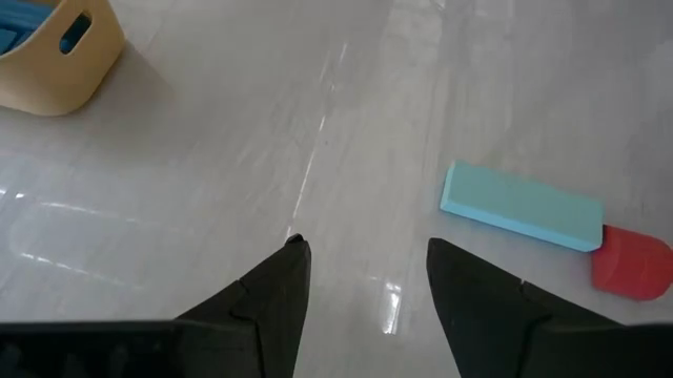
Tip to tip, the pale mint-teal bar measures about 9.2 cm.
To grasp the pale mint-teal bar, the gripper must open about 3.1 cm.
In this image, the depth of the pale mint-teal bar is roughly 19.9 cm.
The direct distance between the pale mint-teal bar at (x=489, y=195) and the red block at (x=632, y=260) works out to 8.1 cm.
